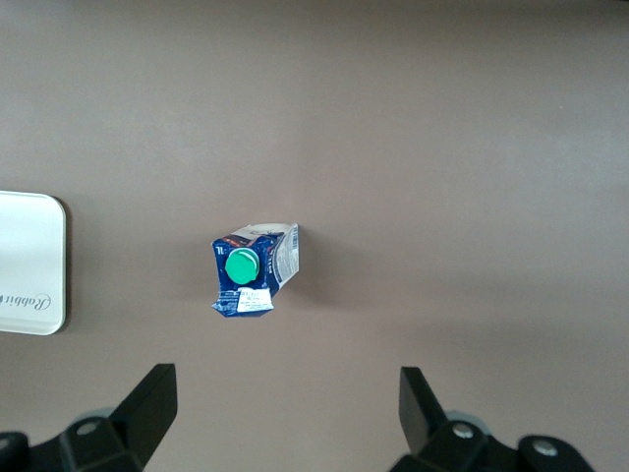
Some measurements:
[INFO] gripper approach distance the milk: 20.6 cm.
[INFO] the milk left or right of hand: Left.
